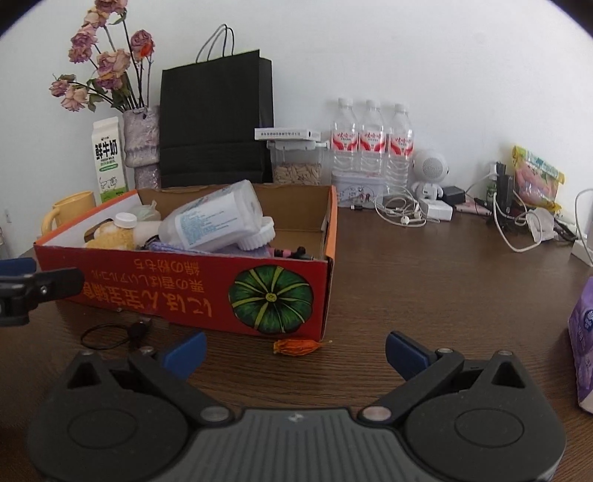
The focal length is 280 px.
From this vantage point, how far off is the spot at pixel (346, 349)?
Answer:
19.8 cm
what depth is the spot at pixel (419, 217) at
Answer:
46.3 cm
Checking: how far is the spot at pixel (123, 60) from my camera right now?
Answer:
37.6 cm
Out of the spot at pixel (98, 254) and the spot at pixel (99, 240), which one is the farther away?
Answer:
The spot at pixel (99, 240)
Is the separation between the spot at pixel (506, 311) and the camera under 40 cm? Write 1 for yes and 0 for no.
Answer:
1
